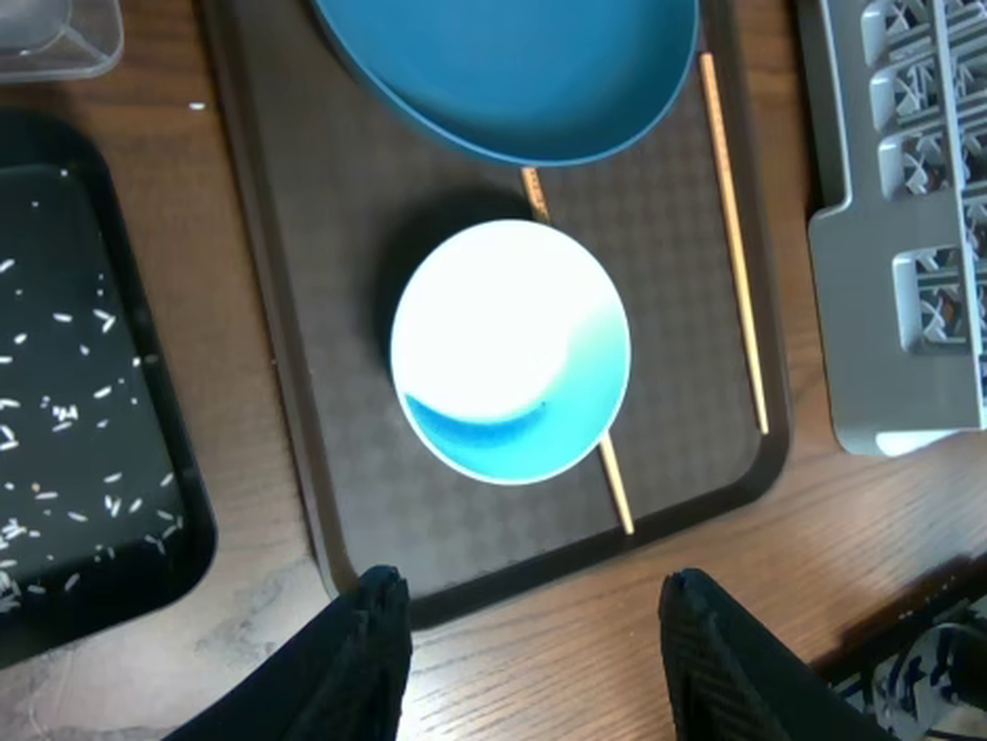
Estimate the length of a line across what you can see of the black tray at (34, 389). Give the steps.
True size ≈ 20.0 cm
Endpoints: (34, 114), (34, 653)
Size in pixels = 653 − 114 = 539 px
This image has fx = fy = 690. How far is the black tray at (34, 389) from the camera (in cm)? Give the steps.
Depth = focal length × true size ÷ size in pixels = 690 × 20.0 ÷ 539 = 25.6 cm
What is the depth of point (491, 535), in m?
0.358
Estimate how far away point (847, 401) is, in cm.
46.6
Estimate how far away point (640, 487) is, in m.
0.402
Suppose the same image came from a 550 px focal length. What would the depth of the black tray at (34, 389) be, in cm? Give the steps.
Depth = focal length × true size ÷ size in pixels = 550 × 20.0 ÷ 539 = 20.4 cm
